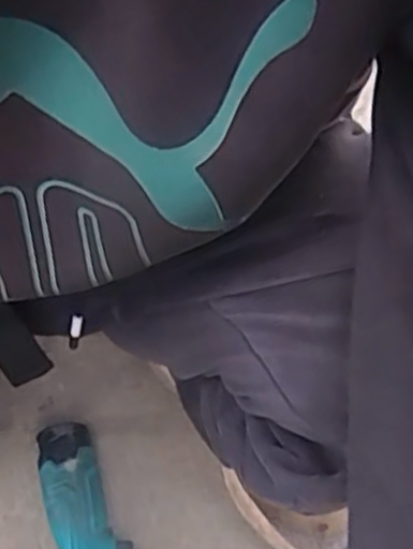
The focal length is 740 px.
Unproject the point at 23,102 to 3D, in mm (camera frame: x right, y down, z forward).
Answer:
(-62, -56, 259)

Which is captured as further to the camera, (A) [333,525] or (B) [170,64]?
(A) [333,525]

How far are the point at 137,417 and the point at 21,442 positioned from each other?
0.110m

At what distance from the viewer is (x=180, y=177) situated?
0.248 m

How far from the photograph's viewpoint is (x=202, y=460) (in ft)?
2.159

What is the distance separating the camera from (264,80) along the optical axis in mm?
221

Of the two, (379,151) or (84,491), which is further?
(84,491)

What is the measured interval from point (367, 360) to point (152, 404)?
48.2cm

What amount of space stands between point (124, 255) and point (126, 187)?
3.7 cm

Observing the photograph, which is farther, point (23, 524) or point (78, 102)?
point (23, 524)

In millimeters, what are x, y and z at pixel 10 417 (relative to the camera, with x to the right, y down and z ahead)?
(-184, 133, 670)

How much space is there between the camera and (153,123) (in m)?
0.241

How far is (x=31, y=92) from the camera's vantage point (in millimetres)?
256

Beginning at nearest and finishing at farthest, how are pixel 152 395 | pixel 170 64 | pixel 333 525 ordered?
1. pixel 170 64
2. pixel 333 525
3. pixel 152 395

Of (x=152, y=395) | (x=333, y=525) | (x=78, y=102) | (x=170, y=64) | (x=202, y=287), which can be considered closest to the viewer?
(x=170, y=64)

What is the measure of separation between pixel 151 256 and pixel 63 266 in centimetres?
4.2

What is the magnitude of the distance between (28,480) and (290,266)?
0.421m

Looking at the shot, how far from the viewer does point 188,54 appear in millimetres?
227

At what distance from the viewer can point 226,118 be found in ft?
0.758

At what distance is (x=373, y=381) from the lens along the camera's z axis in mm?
230

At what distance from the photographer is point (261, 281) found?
12.79 inches

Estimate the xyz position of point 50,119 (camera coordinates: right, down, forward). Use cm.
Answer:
(-5.3, -5.1, 26.2)

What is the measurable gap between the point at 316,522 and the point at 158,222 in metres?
0.406
